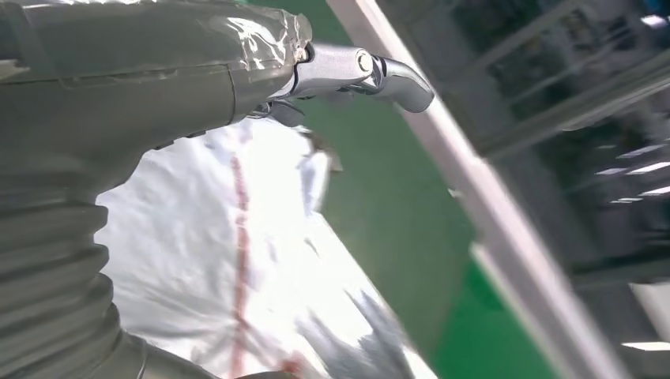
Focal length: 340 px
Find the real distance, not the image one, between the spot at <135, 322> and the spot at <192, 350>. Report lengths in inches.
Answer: around 1.6 inches
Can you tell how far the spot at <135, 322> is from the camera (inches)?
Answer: around 8.4 inches
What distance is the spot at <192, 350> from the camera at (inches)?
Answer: around 8.9 inches
